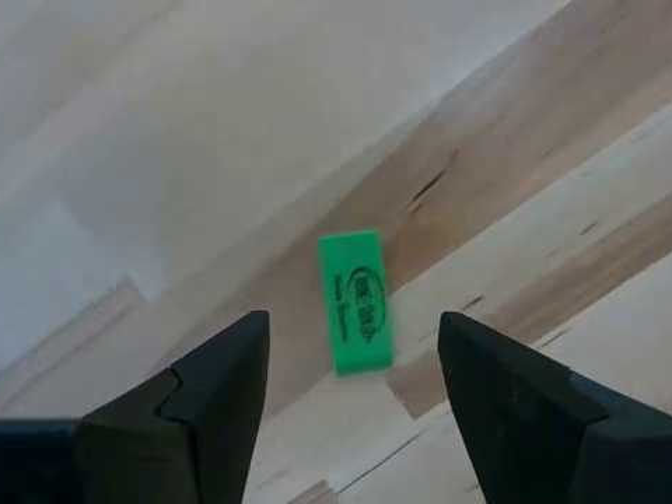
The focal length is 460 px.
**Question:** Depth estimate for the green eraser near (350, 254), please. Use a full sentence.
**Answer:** The depth of the green eraser is 0.14 m.

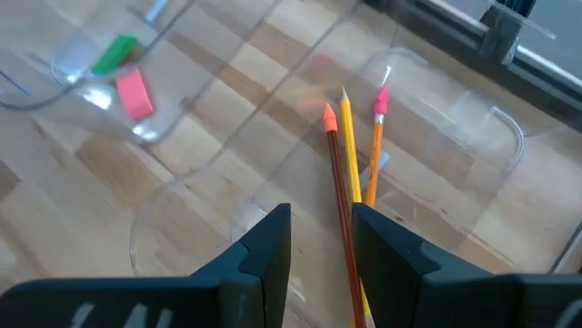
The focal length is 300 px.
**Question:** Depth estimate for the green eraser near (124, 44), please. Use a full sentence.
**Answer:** The depth of the green eraser near (124, 44) is 0.27 m.

